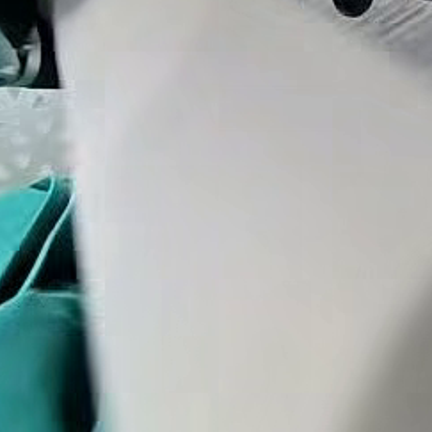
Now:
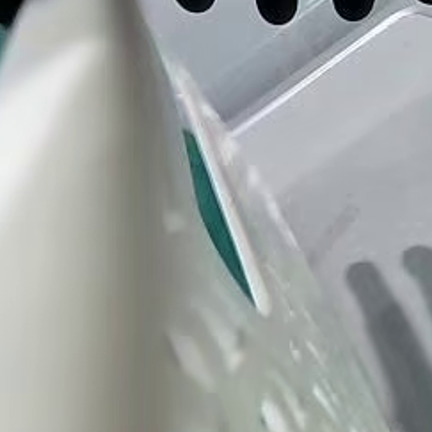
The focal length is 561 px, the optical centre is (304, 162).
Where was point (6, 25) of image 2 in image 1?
on the gripper
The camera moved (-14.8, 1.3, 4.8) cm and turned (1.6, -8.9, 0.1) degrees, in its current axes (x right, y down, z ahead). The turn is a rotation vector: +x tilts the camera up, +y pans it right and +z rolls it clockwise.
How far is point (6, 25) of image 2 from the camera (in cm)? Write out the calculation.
Same point in image 1: it moves with the camera, so can't triangulate
Depth ≈ 7.5 cm
